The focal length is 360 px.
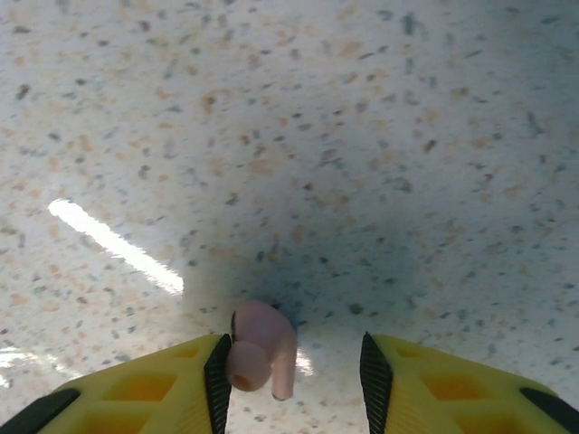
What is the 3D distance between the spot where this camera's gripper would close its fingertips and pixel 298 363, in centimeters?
1.3

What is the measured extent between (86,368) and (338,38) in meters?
0.117

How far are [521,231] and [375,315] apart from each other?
0.148 ft

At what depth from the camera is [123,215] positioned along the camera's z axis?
0.095 metres

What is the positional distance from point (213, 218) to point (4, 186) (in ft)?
0.186

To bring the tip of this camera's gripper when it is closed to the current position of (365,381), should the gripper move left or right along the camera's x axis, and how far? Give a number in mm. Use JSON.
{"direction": "right", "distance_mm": 17}

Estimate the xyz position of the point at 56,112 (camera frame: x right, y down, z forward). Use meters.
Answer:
(-0.060, -0.028, 0.089)

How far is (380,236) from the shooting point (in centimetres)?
9.5

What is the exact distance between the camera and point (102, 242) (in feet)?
0.318

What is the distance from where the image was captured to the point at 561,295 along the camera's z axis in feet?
0.322

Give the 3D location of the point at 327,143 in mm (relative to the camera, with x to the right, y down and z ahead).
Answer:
(9, -20, 90)

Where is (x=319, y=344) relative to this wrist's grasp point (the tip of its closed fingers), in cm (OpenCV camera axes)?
(0.7, 0.1, 0.9)

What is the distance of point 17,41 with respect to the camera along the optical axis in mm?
86

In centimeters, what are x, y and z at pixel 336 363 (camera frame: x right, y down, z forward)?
(1.4, 4.2, 10.4)

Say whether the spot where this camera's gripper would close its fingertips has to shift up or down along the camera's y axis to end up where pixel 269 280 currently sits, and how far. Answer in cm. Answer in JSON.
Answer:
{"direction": "up", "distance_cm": 1.8}

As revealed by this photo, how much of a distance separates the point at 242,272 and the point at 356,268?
0.032m

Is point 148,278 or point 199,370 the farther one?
point 148,278

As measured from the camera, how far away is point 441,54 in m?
0.085

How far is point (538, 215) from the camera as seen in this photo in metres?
0.093

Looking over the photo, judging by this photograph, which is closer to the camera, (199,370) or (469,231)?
(199,370)

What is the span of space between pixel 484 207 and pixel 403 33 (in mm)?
49

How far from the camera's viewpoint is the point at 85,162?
0.092m

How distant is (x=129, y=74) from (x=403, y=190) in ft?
0.246

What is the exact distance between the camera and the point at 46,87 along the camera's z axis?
0.289 feet
